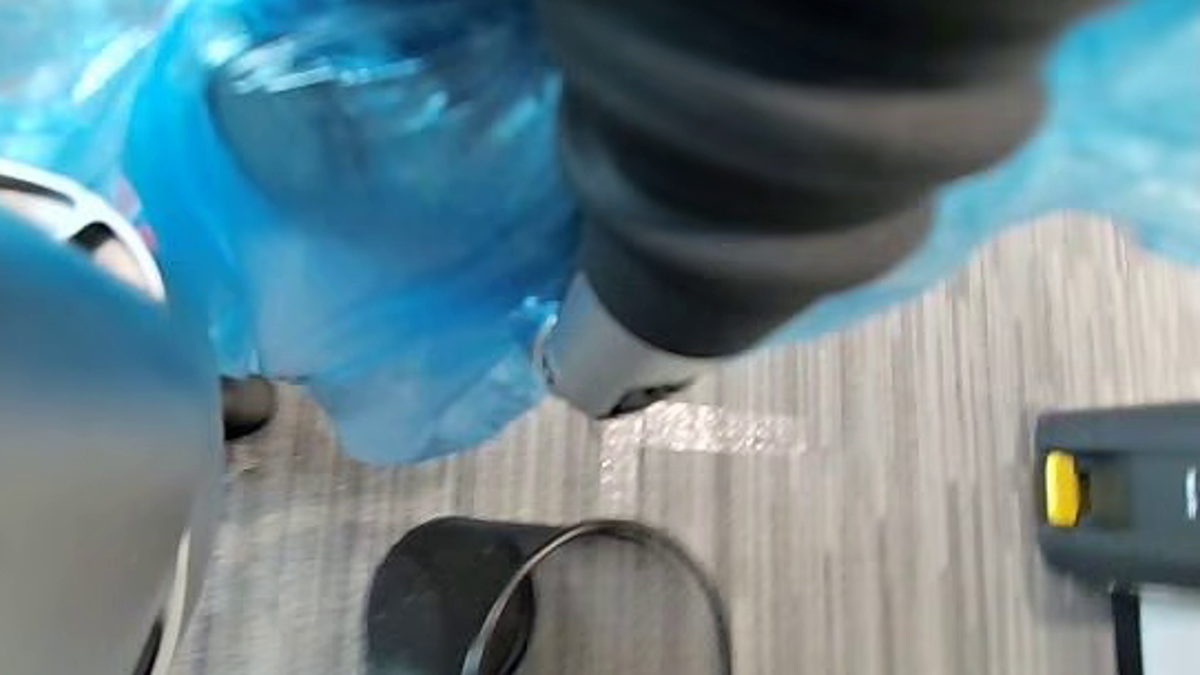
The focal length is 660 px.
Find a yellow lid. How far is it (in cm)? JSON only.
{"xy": [1059, 470], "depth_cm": 114.0}
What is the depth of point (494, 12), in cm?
9.6
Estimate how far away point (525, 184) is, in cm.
10.6
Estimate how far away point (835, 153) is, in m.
0.061
